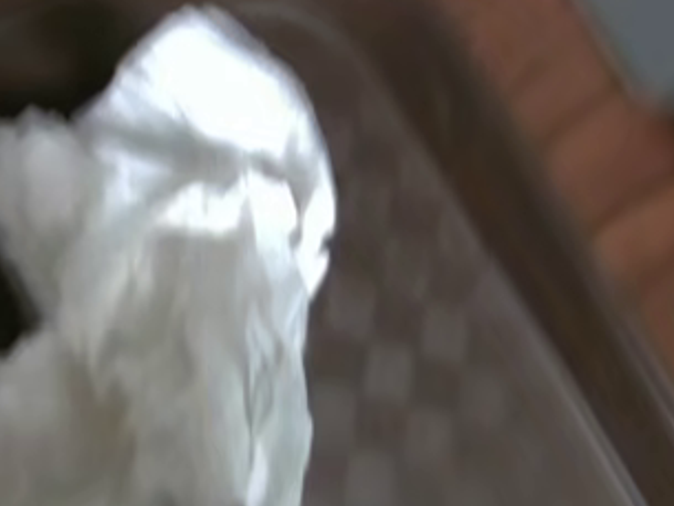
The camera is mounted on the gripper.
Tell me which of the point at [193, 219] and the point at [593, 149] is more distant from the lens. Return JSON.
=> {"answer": "point at [593, 149]"}
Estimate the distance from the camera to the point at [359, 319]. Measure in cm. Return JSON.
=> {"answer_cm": 17}
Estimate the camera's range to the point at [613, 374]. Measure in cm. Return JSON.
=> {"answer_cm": 20}
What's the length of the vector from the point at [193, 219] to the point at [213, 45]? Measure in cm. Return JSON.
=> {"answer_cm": 5}
